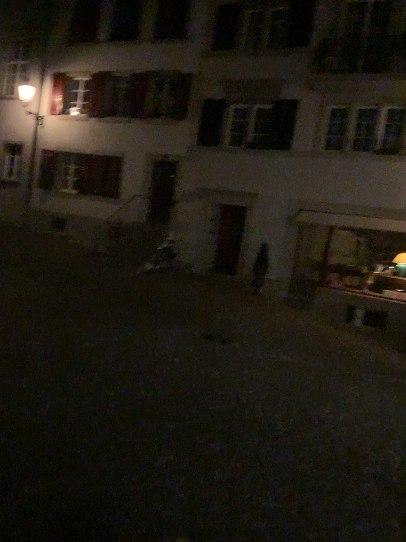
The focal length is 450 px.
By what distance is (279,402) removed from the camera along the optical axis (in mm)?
4922

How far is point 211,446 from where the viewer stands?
11.6 feet

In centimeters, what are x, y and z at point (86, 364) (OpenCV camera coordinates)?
(-119, 102, 465)

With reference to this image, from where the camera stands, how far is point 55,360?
4500 millimetres

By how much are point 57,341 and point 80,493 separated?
2.61 m

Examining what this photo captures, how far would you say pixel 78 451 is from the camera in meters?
3.03

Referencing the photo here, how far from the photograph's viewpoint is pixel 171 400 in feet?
14.1

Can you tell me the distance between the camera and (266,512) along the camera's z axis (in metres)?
2.84

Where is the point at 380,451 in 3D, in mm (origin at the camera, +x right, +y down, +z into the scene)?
(1692, 1761, 4277)

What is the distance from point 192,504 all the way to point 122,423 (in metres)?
1.03

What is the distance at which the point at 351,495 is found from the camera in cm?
328

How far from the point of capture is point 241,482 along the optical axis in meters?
3.10

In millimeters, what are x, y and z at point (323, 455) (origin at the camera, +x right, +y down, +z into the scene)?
(1042, 1631, 3873)

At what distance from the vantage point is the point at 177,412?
4.05 meters
